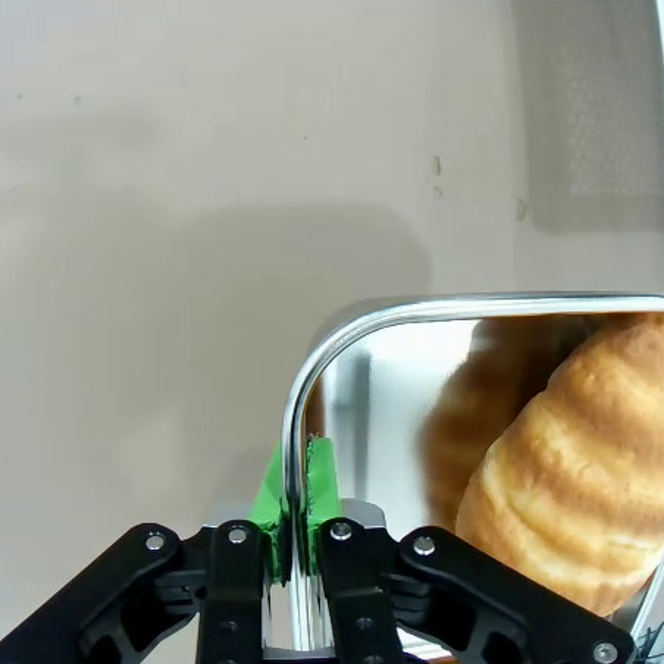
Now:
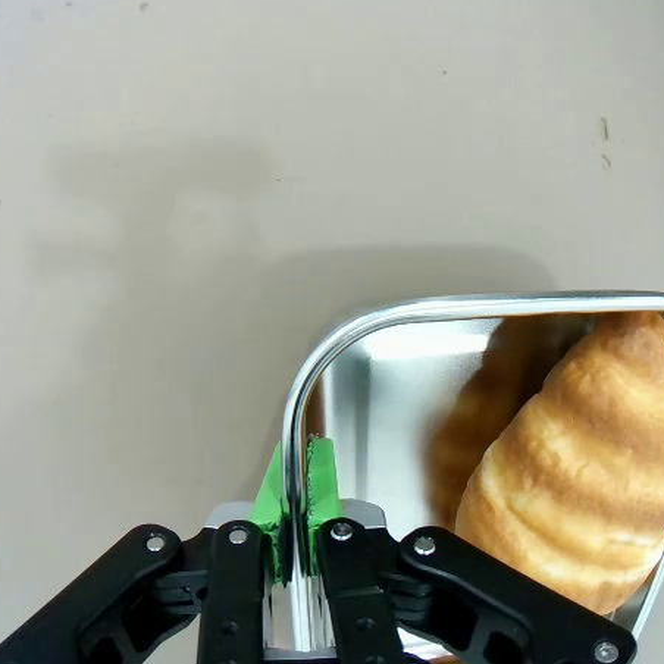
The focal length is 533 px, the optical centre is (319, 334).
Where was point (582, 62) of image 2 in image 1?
[419, 114]
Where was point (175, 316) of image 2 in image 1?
[121, 332]
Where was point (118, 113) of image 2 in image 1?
[67, 187]
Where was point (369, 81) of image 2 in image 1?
[248, 151]
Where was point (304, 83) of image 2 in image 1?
[201, 156]
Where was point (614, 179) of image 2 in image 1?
[445, 204]
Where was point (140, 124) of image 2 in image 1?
[84, 194]
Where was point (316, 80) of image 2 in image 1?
[209, 153]
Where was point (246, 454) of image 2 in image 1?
[179, 426]
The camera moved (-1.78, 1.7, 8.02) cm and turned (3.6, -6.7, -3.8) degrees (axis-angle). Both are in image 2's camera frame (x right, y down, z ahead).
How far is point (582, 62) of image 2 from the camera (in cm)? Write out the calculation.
In image 1: (419, 114)
Lens distortion: too large to triangulate
Depth by eye ≈ 18.3 cm
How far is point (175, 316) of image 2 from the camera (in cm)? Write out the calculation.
In image 1: (121, 332)
Lens distortion: too large to triangulate
Depth by eye ≈ 19.2 cm
